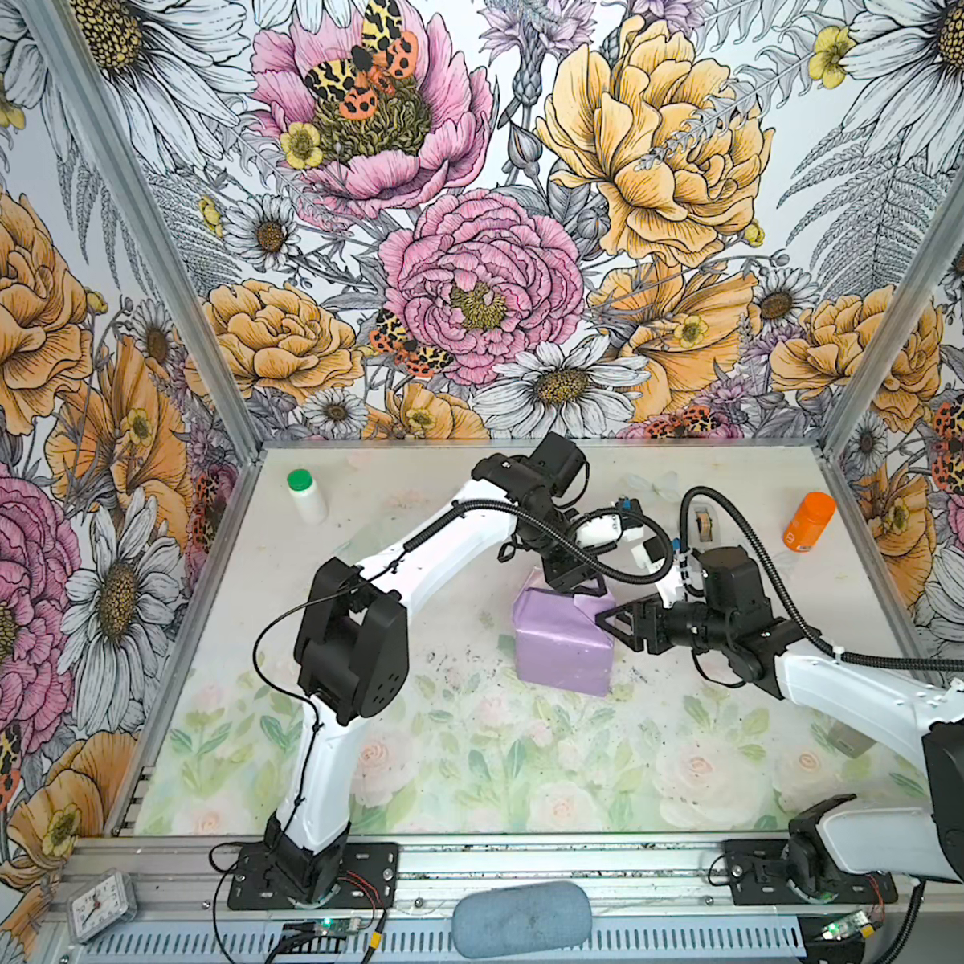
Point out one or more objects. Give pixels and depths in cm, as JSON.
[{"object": "small white clock", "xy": [108, 903], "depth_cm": 71.5}, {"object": "grey foam pad", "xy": [543, 915], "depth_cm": 69.7}, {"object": "aluminium front rail", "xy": [104, 875], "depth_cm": 73.3}, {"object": "white bottle green cap", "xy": [304, 492], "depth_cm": 105.5}, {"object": "orange bottle", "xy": [811, 516], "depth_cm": 101.8}]
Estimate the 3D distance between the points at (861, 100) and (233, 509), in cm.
122.6
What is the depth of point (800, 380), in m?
1.18
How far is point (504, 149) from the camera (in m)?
0.87
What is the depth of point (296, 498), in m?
1.05
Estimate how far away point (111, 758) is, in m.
0.85
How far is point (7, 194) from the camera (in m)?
0.68
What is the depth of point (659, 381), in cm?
117.5
